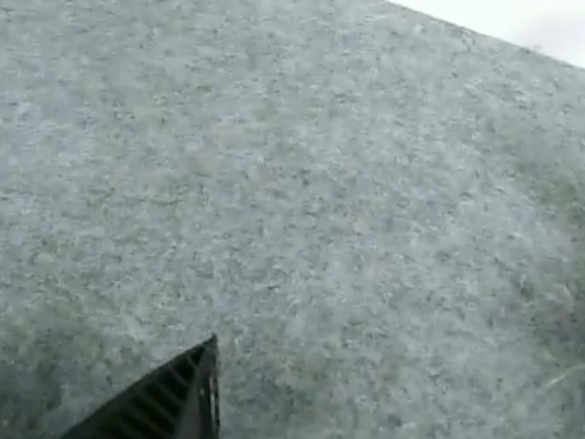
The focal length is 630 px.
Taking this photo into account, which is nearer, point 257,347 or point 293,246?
point 257,347

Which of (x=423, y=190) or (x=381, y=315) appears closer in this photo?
(x=381, y=315)

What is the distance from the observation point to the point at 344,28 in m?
0.382

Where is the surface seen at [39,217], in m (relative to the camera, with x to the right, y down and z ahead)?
(-0.094, -0.001, 0.230)

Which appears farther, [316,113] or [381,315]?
[316,113]

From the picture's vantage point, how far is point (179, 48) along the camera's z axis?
0.331 meters

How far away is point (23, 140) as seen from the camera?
257 mm

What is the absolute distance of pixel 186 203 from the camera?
252 millimetres

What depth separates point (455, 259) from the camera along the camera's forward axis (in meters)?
0.263

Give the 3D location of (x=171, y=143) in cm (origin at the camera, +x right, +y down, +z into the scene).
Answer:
(-5.3, -3.3, 27.7)

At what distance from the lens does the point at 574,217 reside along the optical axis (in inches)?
11.85

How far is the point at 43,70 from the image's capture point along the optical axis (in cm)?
29.3

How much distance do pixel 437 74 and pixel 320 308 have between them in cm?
19.2

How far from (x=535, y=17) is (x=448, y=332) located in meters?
0.255

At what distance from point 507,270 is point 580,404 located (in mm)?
61

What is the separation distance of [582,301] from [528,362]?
4.7cm

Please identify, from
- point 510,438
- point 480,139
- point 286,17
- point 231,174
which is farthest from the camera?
point 286,17

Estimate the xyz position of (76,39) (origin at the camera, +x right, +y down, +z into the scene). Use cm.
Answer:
(-10.8, -9.0, 31.7)

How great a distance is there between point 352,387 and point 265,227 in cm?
7.6

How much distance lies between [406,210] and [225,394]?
0.125 meters

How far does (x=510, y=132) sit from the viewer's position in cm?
34.1

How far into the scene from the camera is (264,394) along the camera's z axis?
19.8cm

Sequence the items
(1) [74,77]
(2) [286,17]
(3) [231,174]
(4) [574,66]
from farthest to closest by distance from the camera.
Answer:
(4) [574,66] → (2) [286,17] → (1) [74,77] → (3) [231,174]
